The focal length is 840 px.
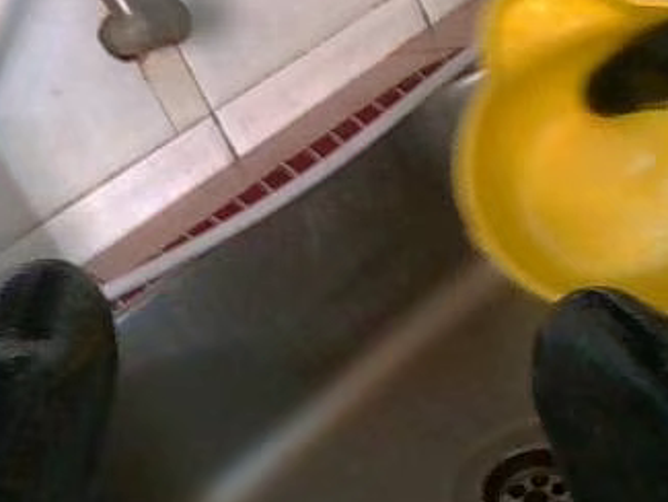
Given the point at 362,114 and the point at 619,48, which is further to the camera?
the point at 362,114

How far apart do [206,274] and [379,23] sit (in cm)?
27.0

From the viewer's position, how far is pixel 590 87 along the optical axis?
0.301 metres

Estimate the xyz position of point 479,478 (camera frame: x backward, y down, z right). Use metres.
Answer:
(-0.449, 0.123, 0.078)

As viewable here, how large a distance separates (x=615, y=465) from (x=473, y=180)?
0.716ft

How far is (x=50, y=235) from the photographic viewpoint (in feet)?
1.677

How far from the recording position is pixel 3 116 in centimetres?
48.9

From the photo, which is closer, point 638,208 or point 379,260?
point 638,208

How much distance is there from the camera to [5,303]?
0.272ft

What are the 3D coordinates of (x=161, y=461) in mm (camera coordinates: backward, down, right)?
(-459, 120, -98)

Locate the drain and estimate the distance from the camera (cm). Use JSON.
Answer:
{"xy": [523, 490], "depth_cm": 43.8}

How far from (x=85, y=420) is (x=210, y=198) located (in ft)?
1.493

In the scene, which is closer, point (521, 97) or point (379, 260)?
point (521, 97)

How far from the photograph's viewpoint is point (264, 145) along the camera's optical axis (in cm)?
58.0

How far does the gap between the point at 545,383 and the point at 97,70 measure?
0.469 metres

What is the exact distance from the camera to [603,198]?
0.314 m

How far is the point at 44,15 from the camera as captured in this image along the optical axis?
0.495 metres

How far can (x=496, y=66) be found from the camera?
28.9 centimetres
